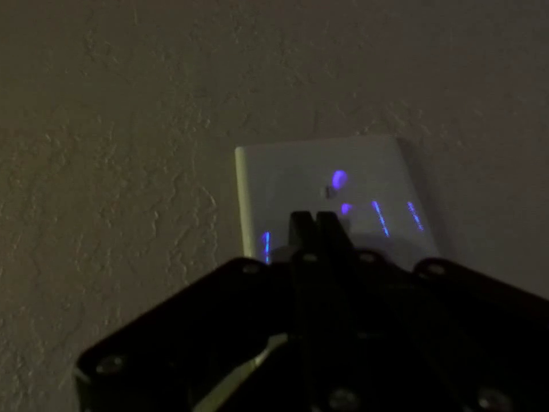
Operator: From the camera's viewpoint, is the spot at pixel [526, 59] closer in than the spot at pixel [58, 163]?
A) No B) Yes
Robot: A
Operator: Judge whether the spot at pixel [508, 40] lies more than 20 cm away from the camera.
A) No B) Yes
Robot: B
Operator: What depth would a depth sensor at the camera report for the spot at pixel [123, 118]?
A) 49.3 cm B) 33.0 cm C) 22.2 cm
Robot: C
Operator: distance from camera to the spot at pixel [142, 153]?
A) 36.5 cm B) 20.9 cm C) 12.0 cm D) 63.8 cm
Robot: B
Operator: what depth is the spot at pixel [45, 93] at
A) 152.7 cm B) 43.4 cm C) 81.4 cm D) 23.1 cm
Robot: D
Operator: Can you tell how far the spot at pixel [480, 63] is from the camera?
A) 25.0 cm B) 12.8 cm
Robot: A
